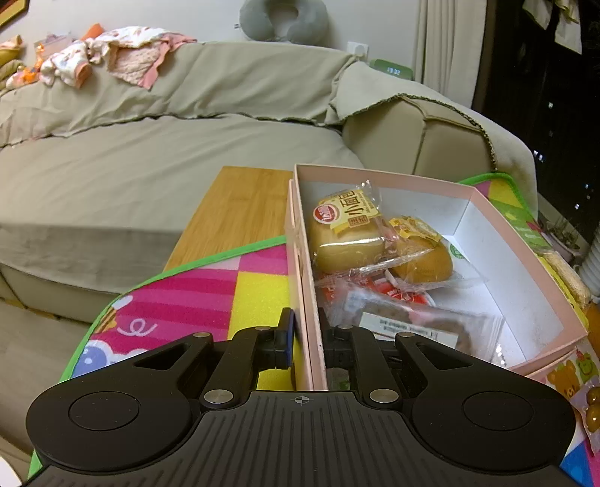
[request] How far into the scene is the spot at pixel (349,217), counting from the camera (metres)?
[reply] 0.191 metres
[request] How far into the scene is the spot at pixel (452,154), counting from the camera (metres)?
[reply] 0.364 metres
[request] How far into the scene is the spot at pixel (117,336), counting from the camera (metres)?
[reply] 0.151 metres
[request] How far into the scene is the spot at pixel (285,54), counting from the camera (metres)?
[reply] 0.760 metres
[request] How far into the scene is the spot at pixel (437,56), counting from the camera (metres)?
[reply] 0.622 metres
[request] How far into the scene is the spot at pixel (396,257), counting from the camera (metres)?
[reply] 0.193 metres
